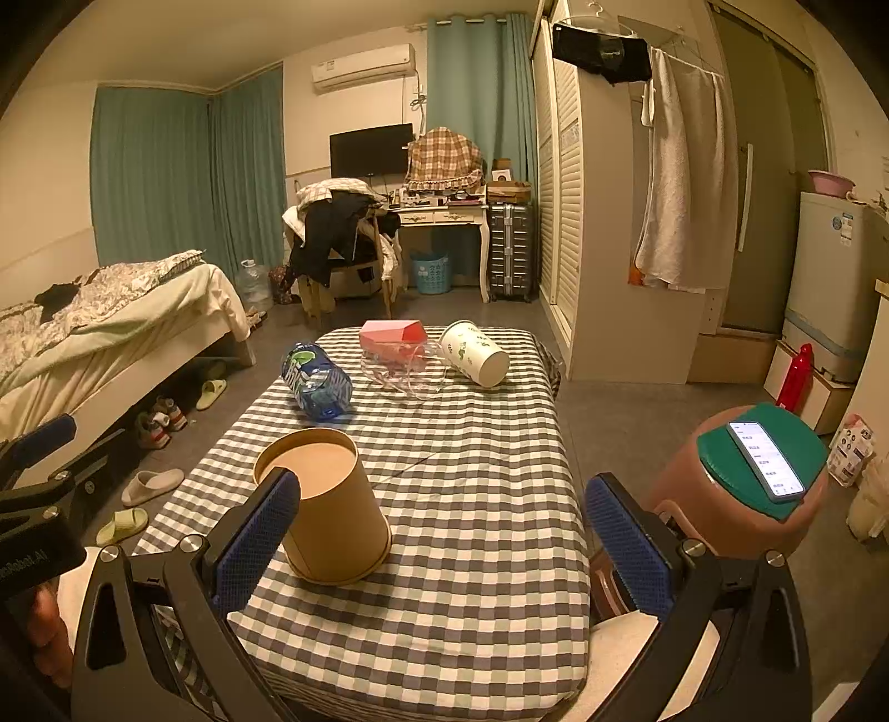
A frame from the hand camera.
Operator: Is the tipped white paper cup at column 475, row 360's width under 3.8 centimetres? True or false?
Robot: False.
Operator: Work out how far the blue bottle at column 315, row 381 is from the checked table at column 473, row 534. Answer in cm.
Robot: About 23.5 centimetres, straight-line.
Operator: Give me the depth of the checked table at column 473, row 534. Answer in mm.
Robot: Around 246 millimetres.
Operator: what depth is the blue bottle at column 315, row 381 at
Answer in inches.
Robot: Approximately 14.4 inches.
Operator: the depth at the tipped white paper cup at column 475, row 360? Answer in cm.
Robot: Roughly 42.4 centimetres from the viewpoint.
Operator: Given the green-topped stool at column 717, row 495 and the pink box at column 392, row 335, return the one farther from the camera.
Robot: It's the pink box.
